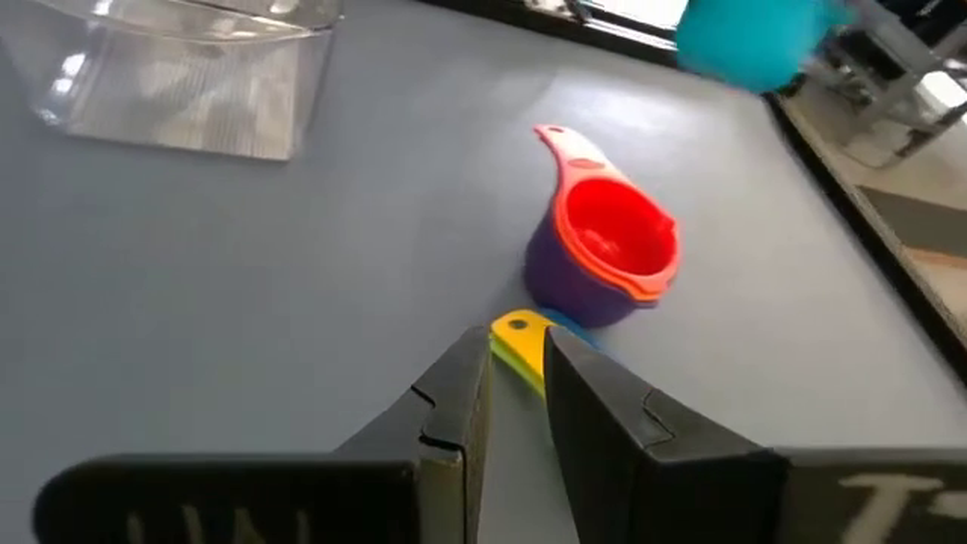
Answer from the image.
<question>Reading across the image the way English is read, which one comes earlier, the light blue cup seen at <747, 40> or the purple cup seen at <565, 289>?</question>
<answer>The purple cup.</answer>
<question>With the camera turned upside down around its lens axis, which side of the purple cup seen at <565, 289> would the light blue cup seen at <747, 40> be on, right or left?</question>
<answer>Left.</answer>
